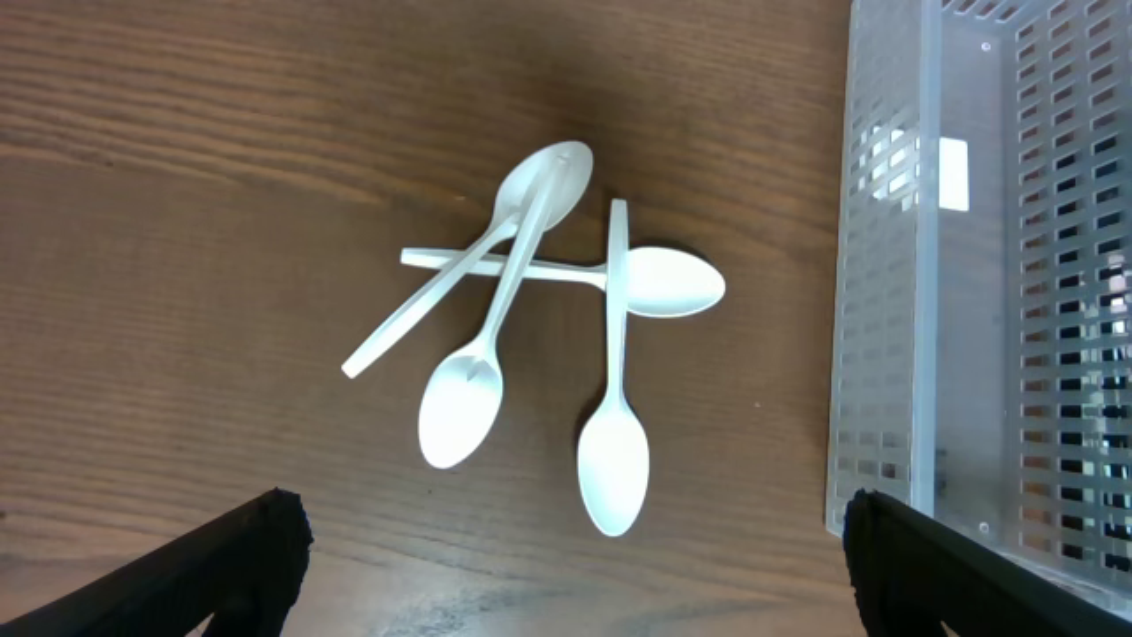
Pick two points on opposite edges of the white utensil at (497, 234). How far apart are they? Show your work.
Real size ≈ 16.9 cm
Opposite edges: (355, 376), (587, 145)
Apparent size = sqrt((587 - 355)^2 + (376 - 145)^2) = 327 px
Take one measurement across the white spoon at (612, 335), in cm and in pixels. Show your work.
Real size ≈ 16.7 cm
Opposite edges: (612, 204), (612, 535)
Apparent size = 535 - 204 = 331 px
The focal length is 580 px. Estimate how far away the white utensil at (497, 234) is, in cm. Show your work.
Distance from the camera = focal length * real size / apparent size = 580 * 16.9 / 327 = 30.0 cm
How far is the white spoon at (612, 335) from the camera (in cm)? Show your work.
Distance from the camera = focal length * real size / apparent size = 580 * 16.7 / 331 = 29.3 cm
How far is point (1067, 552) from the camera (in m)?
0.279
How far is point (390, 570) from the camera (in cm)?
27.6
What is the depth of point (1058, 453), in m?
0.288
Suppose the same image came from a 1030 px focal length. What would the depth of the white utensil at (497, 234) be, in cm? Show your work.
Distance from the camera = focal length * real size / apparent size = 1030 * 16.9 / 327 = 53.2 cm
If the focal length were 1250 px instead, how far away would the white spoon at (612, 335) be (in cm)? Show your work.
Distance from the camera = focal length * real size / apparent size = 1250 * 16.7 / 331 = 63.1 cm
